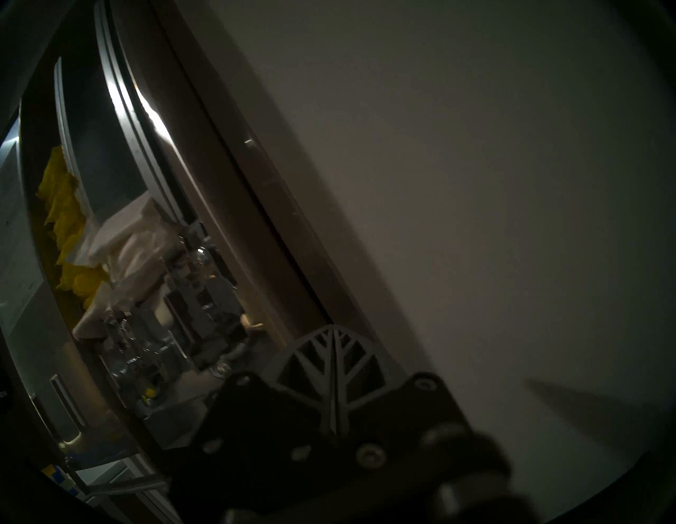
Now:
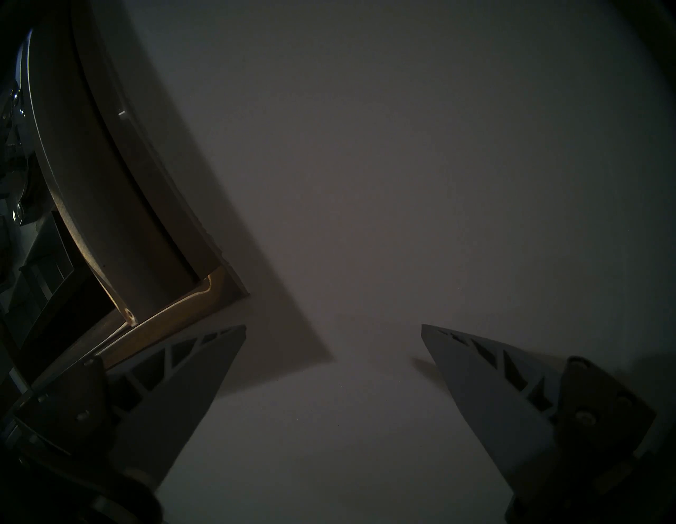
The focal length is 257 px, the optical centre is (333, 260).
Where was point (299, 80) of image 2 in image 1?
[511, 281]
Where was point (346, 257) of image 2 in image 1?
[525, 408]
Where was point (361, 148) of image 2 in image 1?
[552, 333]
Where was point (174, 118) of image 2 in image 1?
[394, 299]
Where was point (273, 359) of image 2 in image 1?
hidden
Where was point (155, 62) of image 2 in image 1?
[373, 247]
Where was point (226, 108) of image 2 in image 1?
[445, 298]
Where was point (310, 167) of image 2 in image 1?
[511, 346]
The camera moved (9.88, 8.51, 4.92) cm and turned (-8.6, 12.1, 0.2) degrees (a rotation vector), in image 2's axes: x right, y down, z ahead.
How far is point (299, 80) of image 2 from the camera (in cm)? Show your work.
In image 1: (511, 281)
Lens distortion: too large to triangulate
Depth by eye ≈ 12.9 cm
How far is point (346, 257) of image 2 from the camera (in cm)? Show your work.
In image 1: (525, 408)
Lens distortion: too large to triangulate
Depth by eye ≈ 15.9 cm
